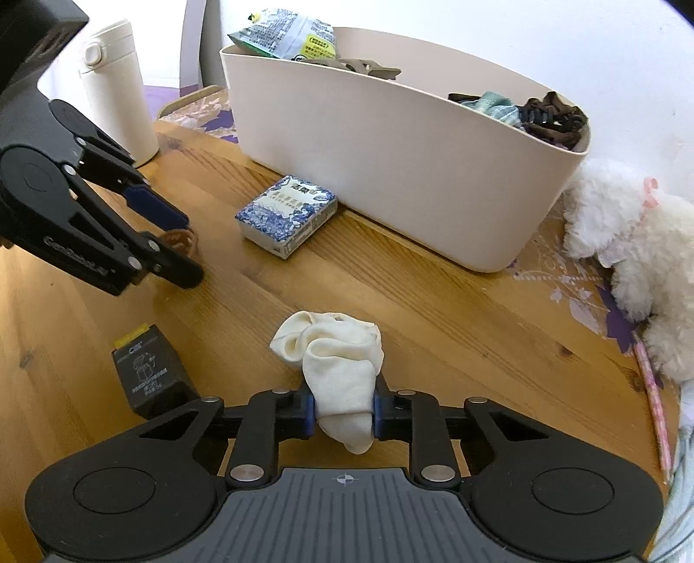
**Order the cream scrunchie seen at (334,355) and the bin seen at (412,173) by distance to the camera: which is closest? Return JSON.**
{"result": "cream scrunchie"}

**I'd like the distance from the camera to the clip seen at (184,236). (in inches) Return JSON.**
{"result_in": 8.1}

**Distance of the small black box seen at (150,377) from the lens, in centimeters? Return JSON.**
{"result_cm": 12.4}

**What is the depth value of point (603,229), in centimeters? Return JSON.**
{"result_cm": 19.8}

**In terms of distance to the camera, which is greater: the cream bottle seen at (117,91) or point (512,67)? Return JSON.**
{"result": "point (512,67)"}

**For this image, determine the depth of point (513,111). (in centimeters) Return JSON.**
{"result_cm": 15.8}

